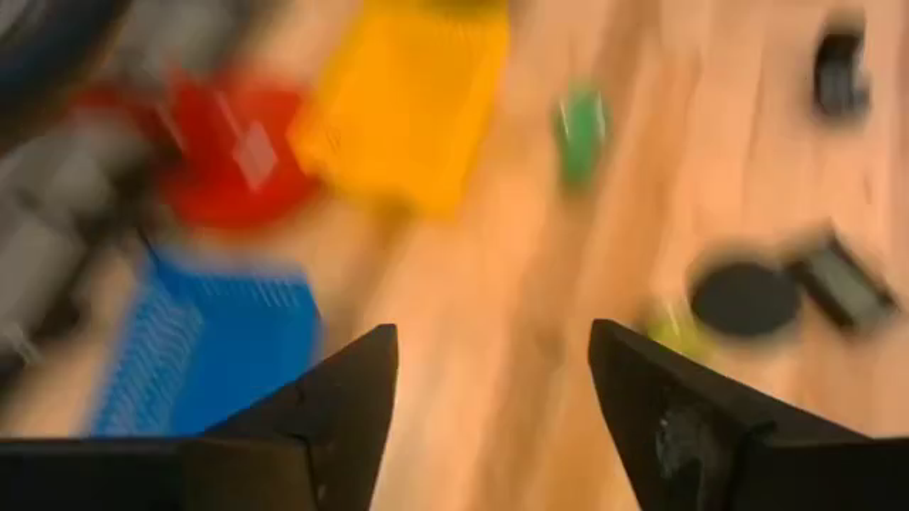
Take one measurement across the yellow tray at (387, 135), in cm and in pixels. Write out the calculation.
True size ~ 12.0 cm
Opposite edges: (329, 68), (487, 118)
Apparent size = sqrt((487 - 329)**2 + (118 - 68)**2) = 166 px
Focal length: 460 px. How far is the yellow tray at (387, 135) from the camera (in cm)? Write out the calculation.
Depth = focal length * true size / apparent size = 460 * 12.0 / 166 = 33.3 cm
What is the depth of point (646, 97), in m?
0.351
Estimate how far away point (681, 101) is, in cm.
34.7
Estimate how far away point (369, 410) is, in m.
0.081
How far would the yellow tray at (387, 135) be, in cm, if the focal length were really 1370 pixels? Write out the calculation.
Depth = focal length * true size / apparent size = 1370 * 12.0 / 166 = 99.0 cm
